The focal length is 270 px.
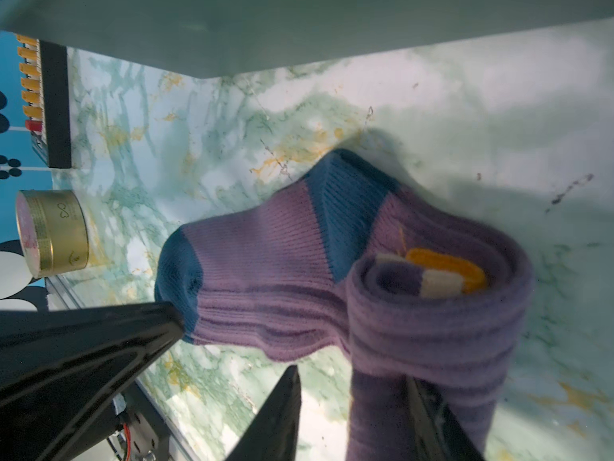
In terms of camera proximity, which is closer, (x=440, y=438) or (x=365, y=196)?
(x=440, y=438)

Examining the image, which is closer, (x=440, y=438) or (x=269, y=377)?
(x=440, y=438)

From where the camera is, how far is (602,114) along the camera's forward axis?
0.062 m

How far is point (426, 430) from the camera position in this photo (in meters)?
0.067

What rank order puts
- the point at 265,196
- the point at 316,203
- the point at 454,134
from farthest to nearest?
the point at 265,196
the point at 316,203
the point at 454,134

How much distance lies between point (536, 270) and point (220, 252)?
0.156 m

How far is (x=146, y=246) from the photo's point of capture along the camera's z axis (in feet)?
0.888

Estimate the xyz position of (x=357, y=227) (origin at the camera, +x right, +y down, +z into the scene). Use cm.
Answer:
(2.1, -0.1, 10.4)

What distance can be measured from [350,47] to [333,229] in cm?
6.7

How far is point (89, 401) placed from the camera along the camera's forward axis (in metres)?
0.113

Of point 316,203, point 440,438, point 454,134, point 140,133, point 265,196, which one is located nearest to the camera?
point 440,438

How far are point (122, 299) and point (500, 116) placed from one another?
0.379m

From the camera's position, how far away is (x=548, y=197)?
72 mm

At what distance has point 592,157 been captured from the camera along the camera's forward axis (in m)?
0.064

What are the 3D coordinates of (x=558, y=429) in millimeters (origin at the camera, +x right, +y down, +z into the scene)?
(85, 64, 78)

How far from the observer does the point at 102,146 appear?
304 mm

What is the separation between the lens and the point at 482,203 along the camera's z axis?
85 millimetres

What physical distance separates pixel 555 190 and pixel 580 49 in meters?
0.038

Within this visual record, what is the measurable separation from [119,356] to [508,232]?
147 mm

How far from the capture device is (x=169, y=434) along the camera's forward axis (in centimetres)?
29.6

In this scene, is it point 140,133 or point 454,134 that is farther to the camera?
point 140,133

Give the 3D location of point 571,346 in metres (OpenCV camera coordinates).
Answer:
(0.084, 0.035, 0.073)

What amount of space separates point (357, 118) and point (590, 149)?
0.080 m
